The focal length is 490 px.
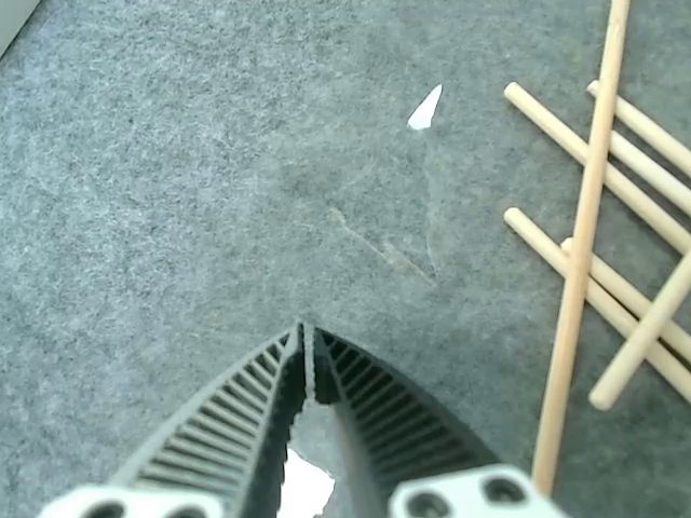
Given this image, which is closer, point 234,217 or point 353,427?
point 353,427

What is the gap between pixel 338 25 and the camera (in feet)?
0.539

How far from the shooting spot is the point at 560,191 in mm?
145

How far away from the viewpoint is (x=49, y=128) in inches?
7.01

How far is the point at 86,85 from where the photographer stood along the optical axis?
180mm

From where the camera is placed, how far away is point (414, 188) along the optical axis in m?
0.152

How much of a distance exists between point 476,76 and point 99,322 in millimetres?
143

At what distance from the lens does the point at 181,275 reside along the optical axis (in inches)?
6.22

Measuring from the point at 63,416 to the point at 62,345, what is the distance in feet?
0.072

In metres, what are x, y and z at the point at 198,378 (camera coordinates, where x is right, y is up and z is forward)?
(-0.042, -0.039, 0.151)

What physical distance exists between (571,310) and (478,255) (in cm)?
2.9

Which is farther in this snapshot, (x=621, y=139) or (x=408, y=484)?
(x=621, y=139)

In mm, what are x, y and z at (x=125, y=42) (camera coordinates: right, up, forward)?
(-76, 77, 181)

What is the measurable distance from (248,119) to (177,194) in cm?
3.5

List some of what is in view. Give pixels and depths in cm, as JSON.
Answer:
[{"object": "small white scrap", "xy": [425, 107], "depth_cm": 15.6}]

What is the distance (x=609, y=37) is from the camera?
0.148m

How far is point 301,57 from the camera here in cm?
16.4

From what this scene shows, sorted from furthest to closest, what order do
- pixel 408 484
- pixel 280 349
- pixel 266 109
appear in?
pixel 266 109
pixel 280 349
pixel 408 484
